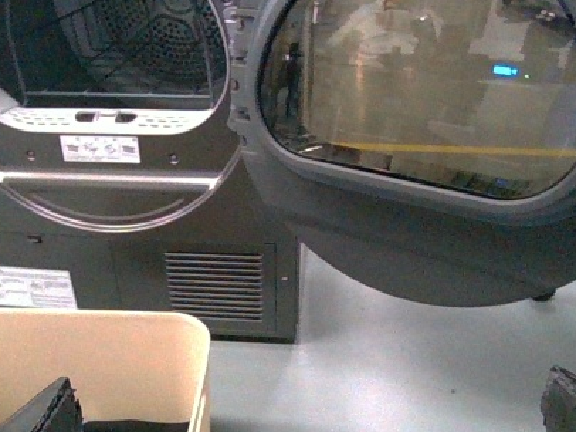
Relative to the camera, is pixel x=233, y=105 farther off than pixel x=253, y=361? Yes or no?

no

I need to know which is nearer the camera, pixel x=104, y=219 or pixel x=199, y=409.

pixel x=199, y=409

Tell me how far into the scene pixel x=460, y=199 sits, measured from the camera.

56.6 centimetres

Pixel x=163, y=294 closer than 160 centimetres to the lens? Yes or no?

yes

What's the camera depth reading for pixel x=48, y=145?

82.5 centimetres

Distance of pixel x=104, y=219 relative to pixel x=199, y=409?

43.7 centimetres

